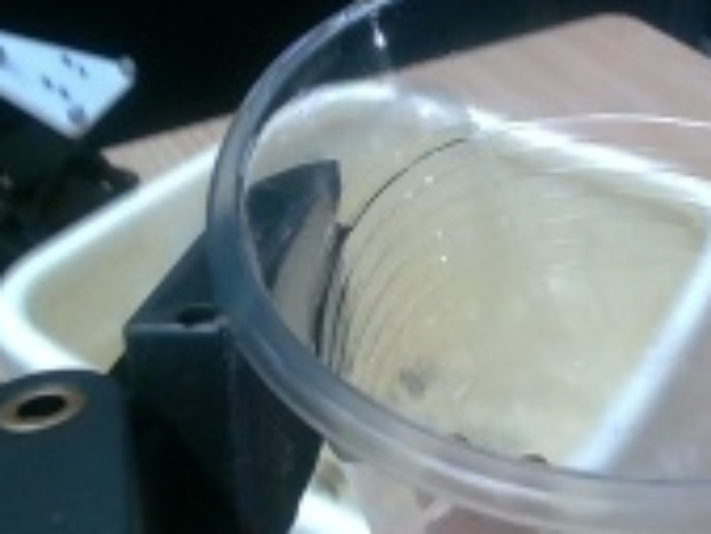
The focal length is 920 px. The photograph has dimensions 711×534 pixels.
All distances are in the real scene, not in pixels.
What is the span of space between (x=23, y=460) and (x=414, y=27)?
6.6cm

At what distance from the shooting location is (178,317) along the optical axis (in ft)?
0.250

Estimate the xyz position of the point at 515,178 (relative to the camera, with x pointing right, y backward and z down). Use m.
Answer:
(0.024, -0.135, -0.013)

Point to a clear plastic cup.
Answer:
(641, 317)

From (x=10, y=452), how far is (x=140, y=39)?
1.192 m

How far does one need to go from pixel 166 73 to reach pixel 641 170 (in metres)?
1.163

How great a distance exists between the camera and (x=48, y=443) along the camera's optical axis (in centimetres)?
6.8

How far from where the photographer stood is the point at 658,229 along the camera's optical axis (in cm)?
13.9

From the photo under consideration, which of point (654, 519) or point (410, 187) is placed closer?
point (654, 519)

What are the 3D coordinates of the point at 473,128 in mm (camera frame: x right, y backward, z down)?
(17, -126, -19)

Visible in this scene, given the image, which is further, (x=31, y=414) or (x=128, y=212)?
(x=128, y=212)

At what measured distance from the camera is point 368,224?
0.116 meters

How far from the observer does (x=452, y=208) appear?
0.132 m

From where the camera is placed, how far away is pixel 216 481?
0.079 meters

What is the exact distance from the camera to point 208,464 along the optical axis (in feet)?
0.256

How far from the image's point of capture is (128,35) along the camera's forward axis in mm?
1182

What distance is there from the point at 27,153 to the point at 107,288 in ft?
0.479

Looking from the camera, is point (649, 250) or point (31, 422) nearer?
point (31, 422)
